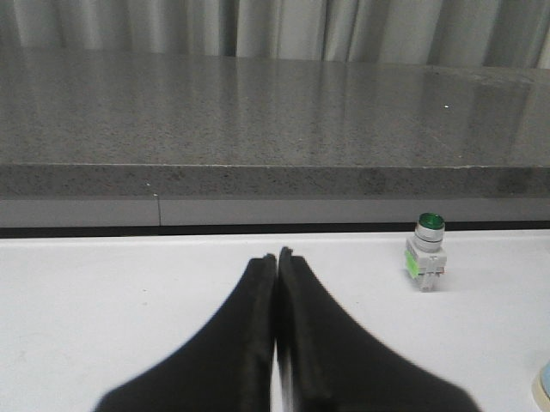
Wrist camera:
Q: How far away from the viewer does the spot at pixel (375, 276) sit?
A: Approximately 46.7 centimeters.
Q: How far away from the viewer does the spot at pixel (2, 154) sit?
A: Approximately 46.8 centimeters.
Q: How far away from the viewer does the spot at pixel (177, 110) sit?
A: Approximately 64.6 centimeters.
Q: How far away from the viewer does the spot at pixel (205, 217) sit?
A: Approximately 52.3 centimeters.
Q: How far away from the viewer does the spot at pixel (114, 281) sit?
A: Approximately 43.6 centimeters.
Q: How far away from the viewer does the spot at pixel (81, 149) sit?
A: Approximately 49.1 centimeters.
